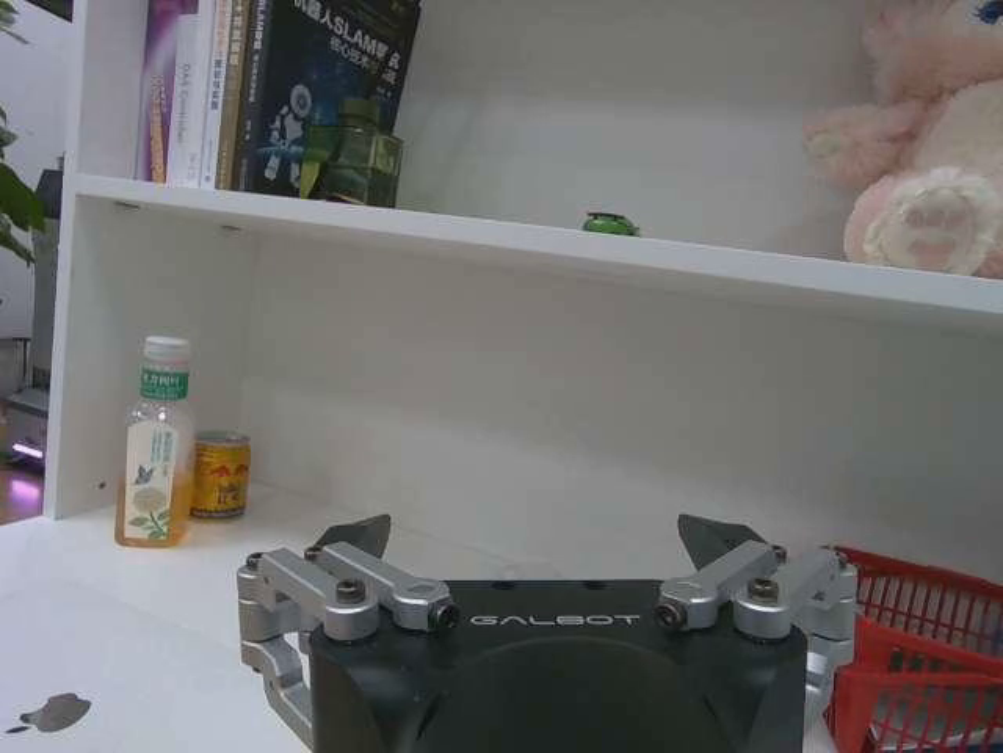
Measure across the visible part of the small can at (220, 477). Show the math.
Real span ≈ 9.4 cm
Edges: (218, 519), (224, 432)
Span in the image = √((224 − 218)² + (519 − 432)²) = 87 px
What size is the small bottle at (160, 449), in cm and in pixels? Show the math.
Real span ≈ 20.3 cm
Edges: (149, 546), (173, 337)
Span in the image = √((173 − 149)² + (546 − 337)²) = 210 px
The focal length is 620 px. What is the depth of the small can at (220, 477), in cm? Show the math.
Depth = focal length × real span / span in the image = 620 × 9.4 / 87 = 67.0 cm
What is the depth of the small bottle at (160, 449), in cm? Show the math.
Depth = focal length × real span / span in the image = 620 × 20.3 / 210 = 59.9 cm
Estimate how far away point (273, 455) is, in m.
0.81
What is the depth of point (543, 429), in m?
0.68
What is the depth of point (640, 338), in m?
0.64
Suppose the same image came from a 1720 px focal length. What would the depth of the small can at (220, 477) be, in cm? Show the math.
Depth = focal length × real span / span in the image = 1720 × 9.4 / 87 = 185.8 cm
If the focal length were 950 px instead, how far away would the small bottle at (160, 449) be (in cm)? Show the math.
Depth = focal length × real span / span in the image = 950 × 20.3 / 210 = 91.8 cm
